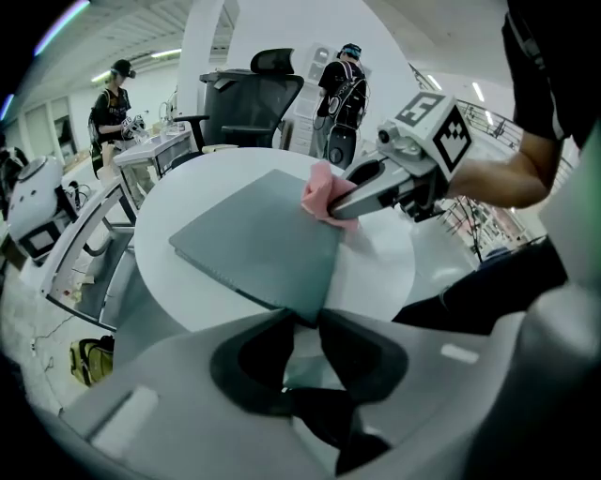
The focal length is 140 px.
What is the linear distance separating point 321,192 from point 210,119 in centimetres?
136.7

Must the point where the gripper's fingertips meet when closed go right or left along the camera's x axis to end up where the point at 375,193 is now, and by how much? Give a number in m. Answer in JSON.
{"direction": "right", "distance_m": 0.072}

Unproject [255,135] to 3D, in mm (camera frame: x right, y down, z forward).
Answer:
(-215, -456, 527)

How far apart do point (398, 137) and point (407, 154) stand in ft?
0.095

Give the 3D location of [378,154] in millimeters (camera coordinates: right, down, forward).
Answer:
(104, -117, 166)

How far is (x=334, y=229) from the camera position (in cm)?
19.3

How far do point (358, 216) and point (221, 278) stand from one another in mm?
169

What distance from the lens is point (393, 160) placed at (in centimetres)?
14.1

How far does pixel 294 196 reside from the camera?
0.715 ft

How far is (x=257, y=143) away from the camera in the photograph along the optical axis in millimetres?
579

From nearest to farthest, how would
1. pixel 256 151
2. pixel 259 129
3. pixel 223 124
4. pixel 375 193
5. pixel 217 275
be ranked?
pixel 217 275, pixel 375 193, pixel 256 151, pixel 259 129, pixel 223 124

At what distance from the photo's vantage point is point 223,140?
34.23 inches

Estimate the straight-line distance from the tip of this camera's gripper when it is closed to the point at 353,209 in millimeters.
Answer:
117

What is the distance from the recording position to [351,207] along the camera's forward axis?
0.538ft

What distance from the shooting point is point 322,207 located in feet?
0.538

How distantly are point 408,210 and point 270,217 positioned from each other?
0.191 metres

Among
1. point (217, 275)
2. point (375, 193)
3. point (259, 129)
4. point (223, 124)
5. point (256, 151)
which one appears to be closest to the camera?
point (217, 275)

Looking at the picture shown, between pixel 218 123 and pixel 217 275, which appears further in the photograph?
pixel 218 123

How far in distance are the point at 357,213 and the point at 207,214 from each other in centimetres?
18.6

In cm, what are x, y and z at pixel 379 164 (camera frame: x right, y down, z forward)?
(9.6, -9.4, 15.5)

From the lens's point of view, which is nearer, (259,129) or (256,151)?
(256,151)

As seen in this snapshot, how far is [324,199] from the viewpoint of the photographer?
0.155 m

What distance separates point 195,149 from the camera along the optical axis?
1277mm

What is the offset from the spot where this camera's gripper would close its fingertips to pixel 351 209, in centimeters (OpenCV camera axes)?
(5.0, -8.8, 5.6)

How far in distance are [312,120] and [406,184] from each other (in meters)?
2.223

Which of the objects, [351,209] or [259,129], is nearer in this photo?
[351,209]
